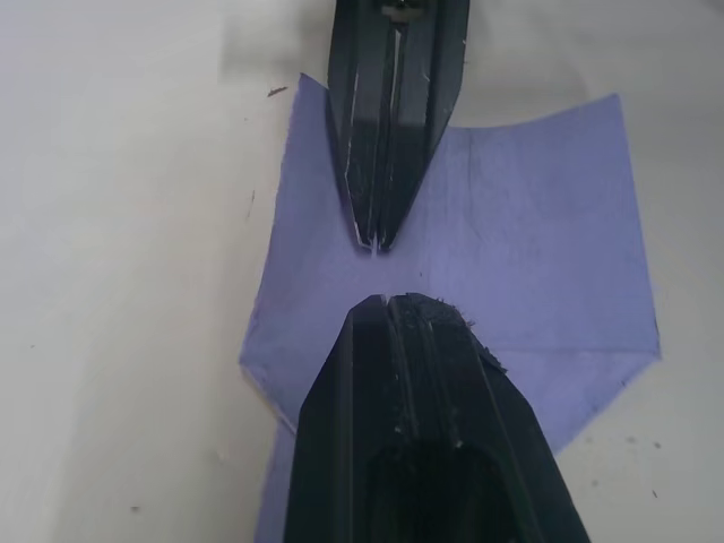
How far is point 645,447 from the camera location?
0.300 feet

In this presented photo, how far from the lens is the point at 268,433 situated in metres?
0.094

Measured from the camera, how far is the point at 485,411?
60 millimetres

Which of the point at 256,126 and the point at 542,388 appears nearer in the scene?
the point at 542,388

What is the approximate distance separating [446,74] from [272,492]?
10.4 cm

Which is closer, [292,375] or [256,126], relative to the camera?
[292,375]

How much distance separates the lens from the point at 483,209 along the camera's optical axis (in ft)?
0.380

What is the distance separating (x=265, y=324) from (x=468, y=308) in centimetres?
4.7

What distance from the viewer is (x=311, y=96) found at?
0.421ft

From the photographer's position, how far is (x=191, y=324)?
0.106m

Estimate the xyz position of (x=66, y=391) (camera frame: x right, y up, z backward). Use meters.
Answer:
(-0.069, -0.028, -0.103)

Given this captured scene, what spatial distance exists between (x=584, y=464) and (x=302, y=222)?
83 millimetres

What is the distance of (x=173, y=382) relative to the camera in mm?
101

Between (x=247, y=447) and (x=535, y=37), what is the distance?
0.497 ft

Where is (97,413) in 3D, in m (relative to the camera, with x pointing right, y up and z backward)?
(-0.060, -0.033, -0.100)

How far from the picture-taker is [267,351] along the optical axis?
99 mm

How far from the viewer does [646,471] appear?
0.295 feet

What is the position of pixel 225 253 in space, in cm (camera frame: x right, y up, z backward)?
(-3.5, 0.4, -11.3)

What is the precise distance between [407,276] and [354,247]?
1.5cm

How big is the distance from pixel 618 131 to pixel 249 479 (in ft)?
0.424
